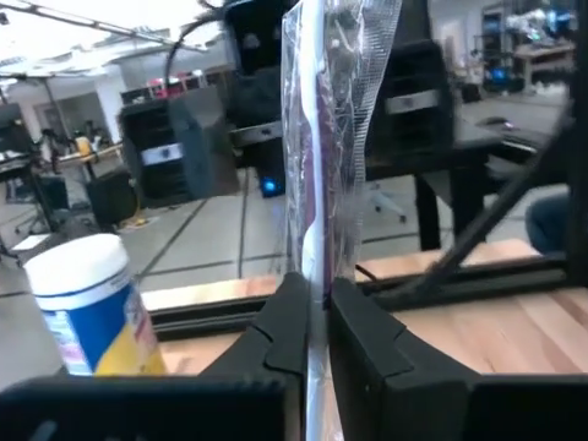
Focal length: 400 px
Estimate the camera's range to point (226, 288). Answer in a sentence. I'd say 0.73 m.
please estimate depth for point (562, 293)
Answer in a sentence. It's 0.56 m away.
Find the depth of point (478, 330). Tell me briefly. Approximately 0.52 m.
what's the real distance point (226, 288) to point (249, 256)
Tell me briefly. About 2.14 m, straight-line.
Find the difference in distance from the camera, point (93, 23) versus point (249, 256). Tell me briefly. Something like 1.37 m.
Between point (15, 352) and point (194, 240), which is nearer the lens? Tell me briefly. Looks like point (15, 352).
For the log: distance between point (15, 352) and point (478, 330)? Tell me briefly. Roughly 2.61 m.
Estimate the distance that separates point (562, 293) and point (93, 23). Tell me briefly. ~5.00 m
